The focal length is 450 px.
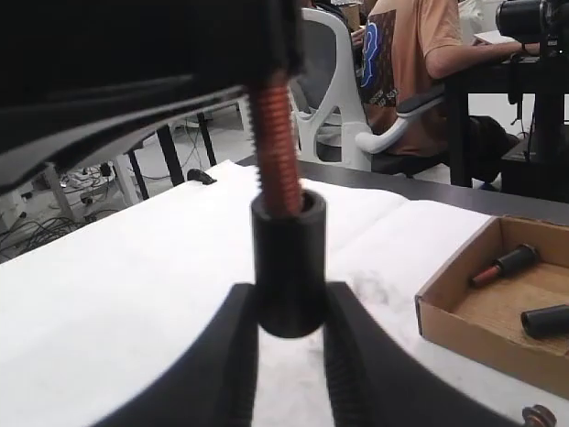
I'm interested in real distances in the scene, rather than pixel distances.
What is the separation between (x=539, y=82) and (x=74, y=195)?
290.8cm

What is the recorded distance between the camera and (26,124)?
0.286ft

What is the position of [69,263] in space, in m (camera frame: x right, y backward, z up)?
(-0.294, -0.624, -0.068)

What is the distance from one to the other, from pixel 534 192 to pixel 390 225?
122.5 cm

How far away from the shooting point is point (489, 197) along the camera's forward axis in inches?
22.66

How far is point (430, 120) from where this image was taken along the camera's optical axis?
147.9 centimetres

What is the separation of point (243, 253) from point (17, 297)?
28.2cm

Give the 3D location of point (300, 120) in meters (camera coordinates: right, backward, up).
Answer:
(0.056, -1.614, 0.337)

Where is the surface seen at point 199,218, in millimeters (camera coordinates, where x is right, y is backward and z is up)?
(-128, -679, -7)

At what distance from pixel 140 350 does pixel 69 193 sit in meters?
3.112

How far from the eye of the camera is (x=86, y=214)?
2.786 meters

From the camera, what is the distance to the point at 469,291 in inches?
16.17

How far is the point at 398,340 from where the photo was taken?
378mm

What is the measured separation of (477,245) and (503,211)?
0.145 metres

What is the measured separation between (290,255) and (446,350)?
11.78 inches

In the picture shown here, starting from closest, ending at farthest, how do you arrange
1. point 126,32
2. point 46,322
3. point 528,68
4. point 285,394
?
point 126,32, point 285,394, point 46,322, point 528,68

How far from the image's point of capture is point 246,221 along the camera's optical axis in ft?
2.106

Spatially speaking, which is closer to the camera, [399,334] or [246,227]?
[399,334]

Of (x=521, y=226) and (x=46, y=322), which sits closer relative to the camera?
(x=521, y=226)

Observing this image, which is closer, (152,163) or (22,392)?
(22,392)

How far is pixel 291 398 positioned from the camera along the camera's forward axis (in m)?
0.346

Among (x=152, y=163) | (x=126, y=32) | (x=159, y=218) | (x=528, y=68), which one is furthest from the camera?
(x=152, y=163)

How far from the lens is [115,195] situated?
2950 mm
